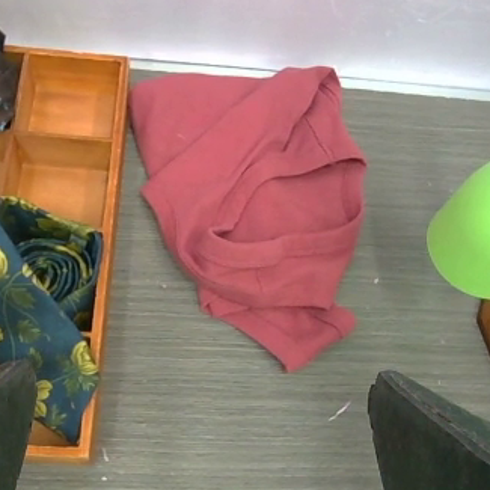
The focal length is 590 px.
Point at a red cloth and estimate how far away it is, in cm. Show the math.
Location: (255, 163)
Endpoints: (161, 232), (363, 203)
Apparent size = √((363 - 161)² + (232 - 203)²) = 204 px
Actual size ≈ 18.1 cm
Depth = focal length × actual size / apparent size = 590 × 18.1 / 204 = 52.3 cm
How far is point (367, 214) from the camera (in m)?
0.541
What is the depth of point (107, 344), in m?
0.474
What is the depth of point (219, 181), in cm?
50.2
